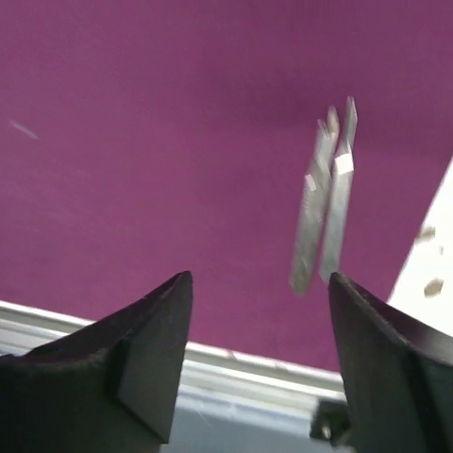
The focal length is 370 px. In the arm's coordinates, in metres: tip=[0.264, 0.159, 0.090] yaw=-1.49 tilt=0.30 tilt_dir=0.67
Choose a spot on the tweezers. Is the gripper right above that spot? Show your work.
Tweezers: at (313, 203)
Spot straight below the gripper: (286, 174)
Error right in the image ~ 0.018 m
Error up in the image ~ -0.018 m
Image right, in the arm's axes = (cos(yaw), sin(yaw)) = (cos(-1.49), sin(-1.49)) = (0.081, -0.997)
Image up, in the arm's axes = (-sin(yaw), cos(yaw)) = (0.997, 0.081)
Move = error right * image right + error up * image up = 0.018 * (0.081, -0.997) + (-0.018) * (0.997, 0.081) = (-0.016, -0.019) m
Target = tip + move = (0.264, 0.159) + (-0.016, -0.019) = (0.248, 0.140) m
Distance to move = sqrt((-0.016)**2 + (-0.019)**2) = 0.025 m
Lined up (within 0.02 m)? 0.025 >= 0.02, so no
